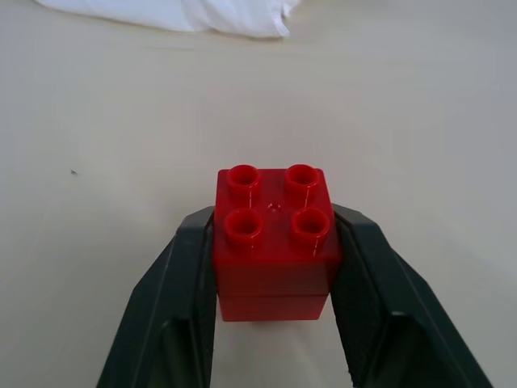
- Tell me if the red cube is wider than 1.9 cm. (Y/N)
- Y
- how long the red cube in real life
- 4.3 cm
